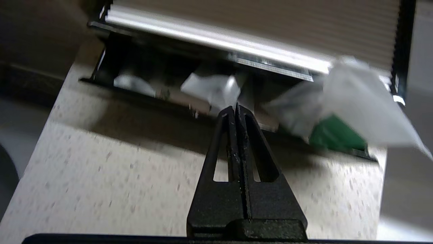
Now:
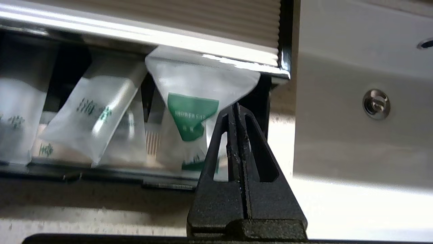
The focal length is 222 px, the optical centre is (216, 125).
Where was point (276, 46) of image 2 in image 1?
[390, 71]
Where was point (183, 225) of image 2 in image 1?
hidden
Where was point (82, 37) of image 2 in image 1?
[203, 49]
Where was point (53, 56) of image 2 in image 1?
[165, 62]
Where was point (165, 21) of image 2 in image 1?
[278, 39]
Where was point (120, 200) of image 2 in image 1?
hidden
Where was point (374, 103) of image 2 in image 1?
out of view
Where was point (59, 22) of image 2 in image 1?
[187, 34]
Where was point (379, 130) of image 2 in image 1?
out of view
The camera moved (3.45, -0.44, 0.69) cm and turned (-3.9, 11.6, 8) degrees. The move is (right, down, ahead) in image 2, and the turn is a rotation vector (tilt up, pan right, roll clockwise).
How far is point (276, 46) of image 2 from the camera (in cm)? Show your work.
Match in image 1: (390, 71)
Lens distortion: small
Without the rotation = (390, 71) rotated by (3.9, -11.6, -8) degrees = (321, 44)
Disparity in x = 321 - 276 = 45 px
Pixels from centre = 321 - 216 = 105 px
Depth = (focal length · move right - pixels from centre · move ahead) / disparity = (222 · 3.45 - 105 · 0.69) / 45 = (765.9 - 72.45) / 45 = 693.45 / 45 = 15.4 cm
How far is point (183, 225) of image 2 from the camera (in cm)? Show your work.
Match in image 1: hidden, so can't triangulate
Depth by eye ≈ 19.0 cm
